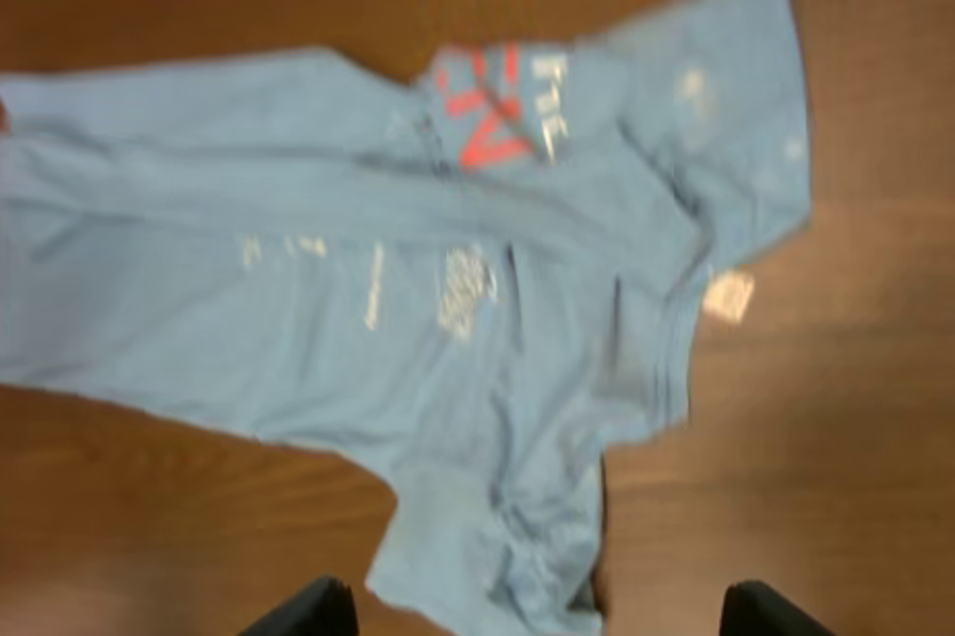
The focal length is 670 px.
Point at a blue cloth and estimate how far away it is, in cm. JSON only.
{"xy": [368, 269], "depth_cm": 48.7}
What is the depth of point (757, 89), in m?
0.401
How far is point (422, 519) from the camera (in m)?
0.477
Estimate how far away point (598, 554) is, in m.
0.440
